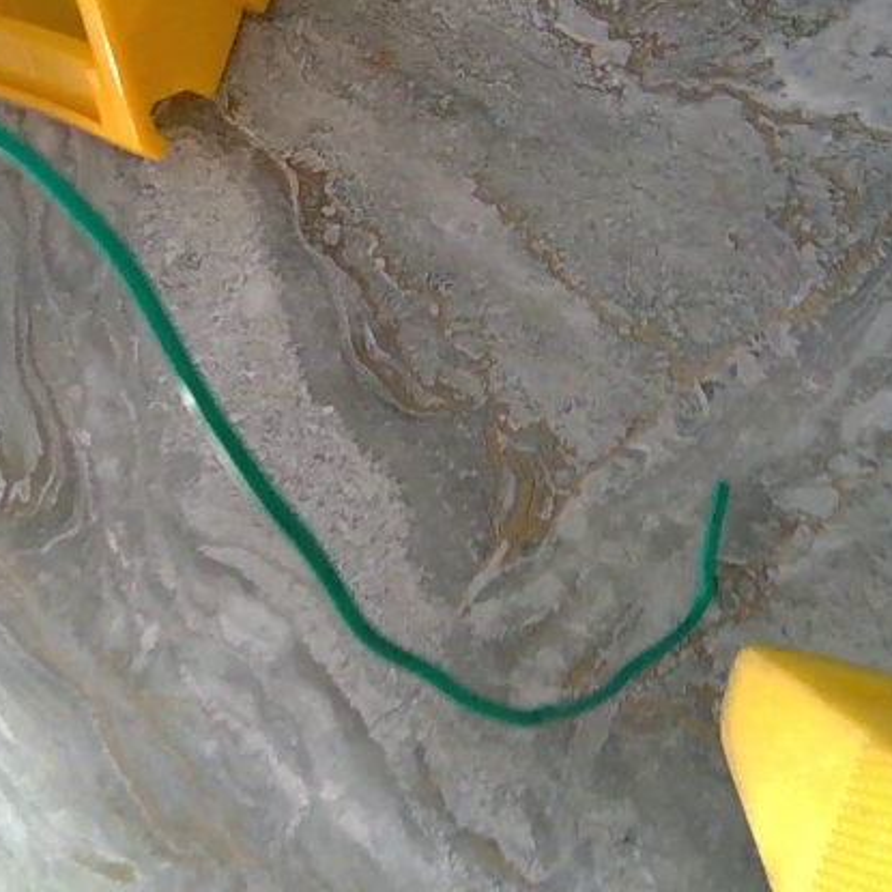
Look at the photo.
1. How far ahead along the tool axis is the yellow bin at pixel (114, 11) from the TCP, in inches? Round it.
6 in.
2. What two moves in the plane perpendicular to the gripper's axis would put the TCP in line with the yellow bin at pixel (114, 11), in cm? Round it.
5 cm left, 7 cm up.
